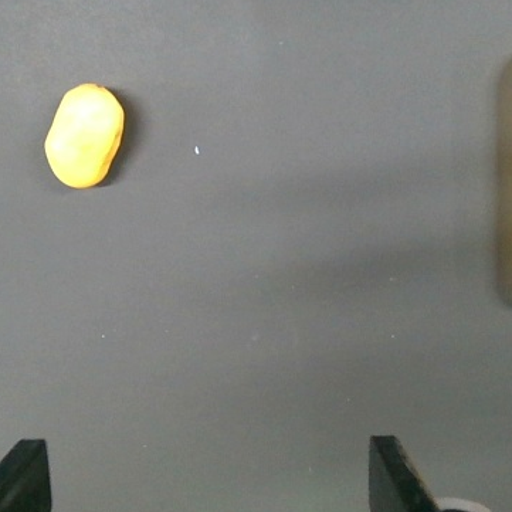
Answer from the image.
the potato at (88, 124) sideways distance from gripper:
Left 12.2 cm.
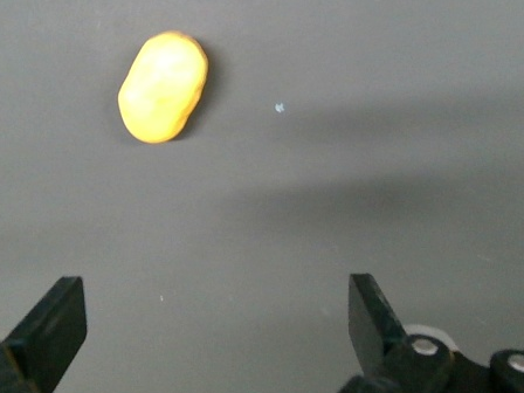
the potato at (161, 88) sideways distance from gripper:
Left 5.6 cm.
